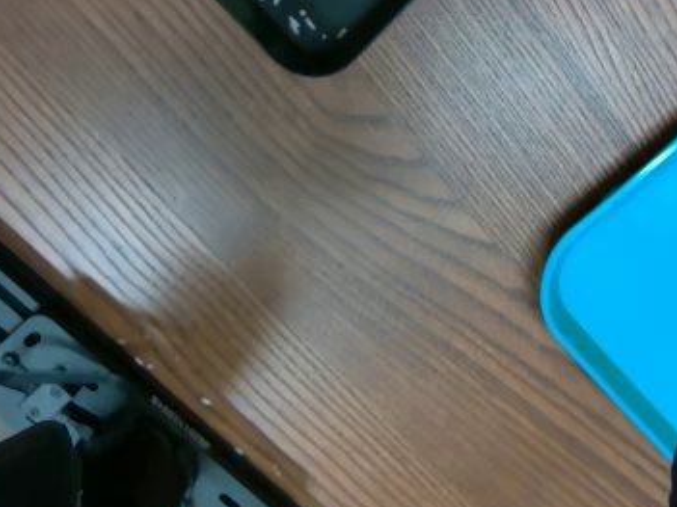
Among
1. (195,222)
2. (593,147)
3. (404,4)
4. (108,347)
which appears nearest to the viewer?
(404,4)

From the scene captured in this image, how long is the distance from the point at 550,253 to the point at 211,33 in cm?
20.9

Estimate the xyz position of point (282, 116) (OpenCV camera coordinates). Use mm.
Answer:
(-29, -71, 325)

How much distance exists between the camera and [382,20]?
0.299 metres

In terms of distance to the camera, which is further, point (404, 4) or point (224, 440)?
point (224, 440)

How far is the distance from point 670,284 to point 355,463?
22.0 cm

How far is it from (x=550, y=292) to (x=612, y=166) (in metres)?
0.076

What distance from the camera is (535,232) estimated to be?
0.342 metres

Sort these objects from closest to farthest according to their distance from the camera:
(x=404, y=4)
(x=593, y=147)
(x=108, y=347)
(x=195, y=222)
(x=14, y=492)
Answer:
(x=14, y=492)
(x=404, y=4)
(x=593, y=147)
(x=195, y=222)
(x=108, y=347)

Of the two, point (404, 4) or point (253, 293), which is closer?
point (404, 4)

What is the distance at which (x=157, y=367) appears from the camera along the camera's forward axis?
0.382 m

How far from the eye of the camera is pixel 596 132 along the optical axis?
0.320 meters

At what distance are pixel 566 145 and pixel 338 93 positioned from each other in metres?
0.123

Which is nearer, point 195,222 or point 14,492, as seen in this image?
point 14,492

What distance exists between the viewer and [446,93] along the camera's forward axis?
1.040ft

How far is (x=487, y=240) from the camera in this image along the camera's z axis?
13.57 inches

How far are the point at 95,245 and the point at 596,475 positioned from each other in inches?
13.36

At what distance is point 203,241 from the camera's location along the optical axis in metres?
0.352

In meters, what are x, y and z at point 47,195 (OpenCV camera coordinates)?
(-0.157, -0.031, 0.346)

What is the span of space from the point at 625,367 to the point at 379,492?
0.175 m

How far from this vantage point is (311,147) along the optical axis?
1.084 ft

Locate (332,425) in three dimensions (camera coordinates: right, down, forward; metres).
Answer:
(-0.003, 0.106, 0.392)

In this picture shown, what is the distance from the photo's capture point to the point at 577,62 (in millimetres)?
308
